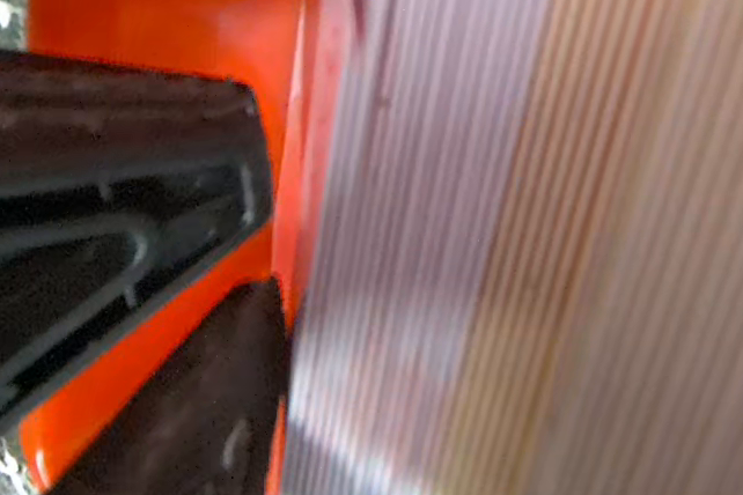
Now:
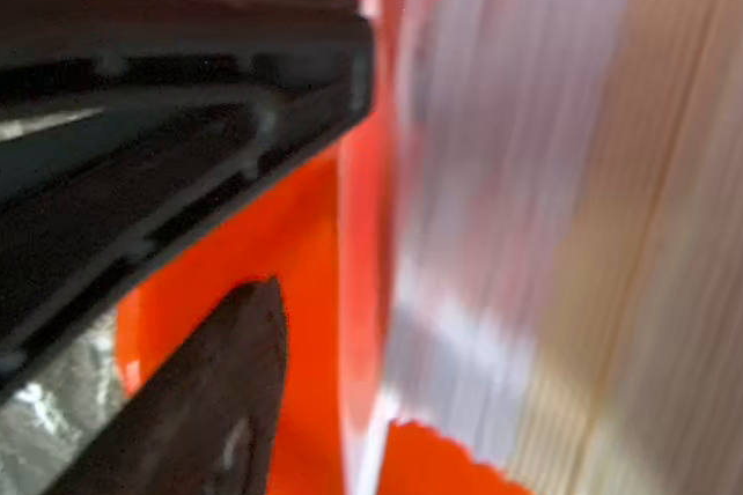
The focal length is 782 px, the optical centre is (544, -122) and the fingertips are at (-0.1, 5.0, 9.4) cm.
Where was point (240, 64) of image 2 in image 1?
[97, 193]
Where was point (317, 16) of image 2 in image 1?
[190, 130]
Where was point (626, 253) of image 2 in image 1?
[522, 406]
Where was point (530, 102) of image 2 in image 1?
[413, 250]
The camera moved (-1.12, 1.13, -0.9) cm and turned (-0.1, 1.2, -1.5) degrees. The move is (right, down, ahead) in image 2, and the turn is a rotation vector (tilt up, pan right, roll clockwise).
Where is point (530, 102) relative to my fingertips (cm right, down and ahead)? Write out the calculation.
In image 1: (413, 250)
Lens distortion: small
Without the rotation = (413, 250) rotated by (0.1, -1.2, 1.5) degrees = (386, 246)
Parallax in x = 386 - 530 = -144 px
Pixels from centre = 386 - 544 = -158 px
Depth = (focal length * move right - pixels from centre * move ahead) / parallax = (782 * (-1.12) - (-158) * (-0.9)) / (-144) = (-875.84 - 142.2) / (-144) = -1018.04 / (-144) = 7.1 cm
Right of the camera = (x - centre x) * depth / focal length = (530 - 544) * 7.1 / 782 = -0.1 cm
Down from the camera = (y - centre y) * depth / focal length = (102 - (-122)) * 7.1 / 782 = 2.0 cm
From the fingertips = (right, down, depth) - fingertips = (-0.1, 2.0, 7.1) - (-0.1, 5.0, 9.4) = (0.0, -3.0, -2.3) cm
Would closing now pinch that exact spot? no
